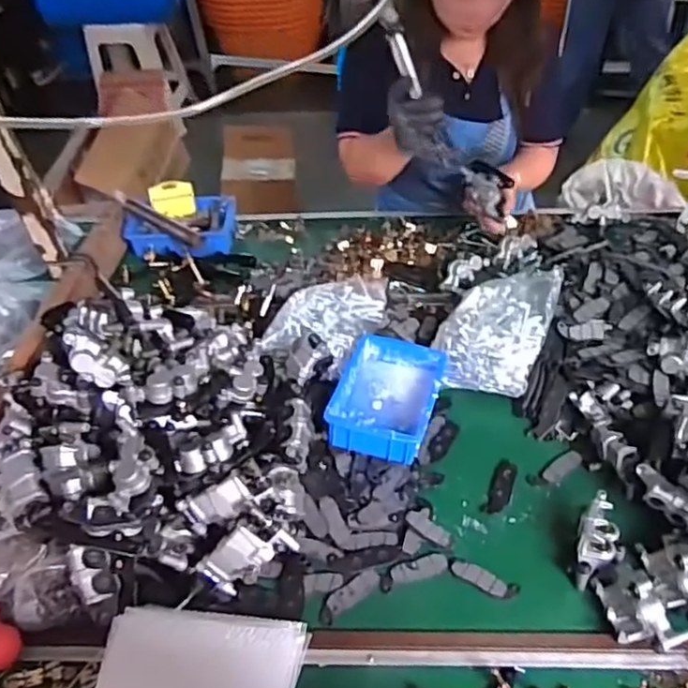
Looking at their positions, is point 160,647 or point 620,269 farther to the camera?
point 620,269

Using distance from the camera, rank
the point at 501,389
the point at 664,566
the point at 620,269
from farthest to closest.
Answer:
the point at 620,269 > the point at 501,389 > the point at 664,566

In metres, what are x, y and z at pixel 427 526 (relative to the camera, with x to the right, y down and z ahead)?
(0.113, 0.244, 0.810)

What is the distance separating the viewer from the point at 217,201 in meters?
1.33

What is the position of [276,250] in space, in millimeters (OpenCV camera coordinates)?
(-126, -174, 1279)

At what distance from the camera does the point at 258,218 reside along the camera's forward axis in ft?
4.51

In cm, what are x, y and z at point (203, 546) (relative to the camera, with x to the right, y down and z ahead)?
(-17.1, 25.3, 77.5)

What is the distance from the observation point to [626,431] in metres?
0.85

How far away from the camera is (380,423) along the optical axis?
907mm

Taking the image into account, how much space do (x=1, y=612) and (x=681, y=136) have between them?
196.1 cm

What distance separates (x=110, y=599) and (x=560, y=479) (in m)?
0.60

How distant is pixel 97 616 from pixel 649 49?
8.752ft

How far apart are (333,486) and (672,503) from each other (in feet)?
1.44

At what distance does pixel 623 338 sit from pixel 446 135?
1.687 feet

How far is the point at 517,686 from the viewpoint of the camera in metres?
0.65

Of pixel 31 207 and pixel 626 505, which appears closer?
pixel 626 505

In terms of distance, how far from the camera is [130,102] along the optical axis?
1.85 meters

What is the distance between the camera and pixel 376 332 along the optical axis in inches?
41.37

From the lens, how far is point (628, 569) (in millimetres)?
714

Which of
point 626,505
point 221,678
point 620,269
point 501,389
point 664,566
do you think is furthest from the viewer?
point 620,269

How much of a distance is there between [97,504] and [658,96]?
1.92 metres

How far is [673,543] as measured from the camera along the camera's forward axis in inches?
28.40
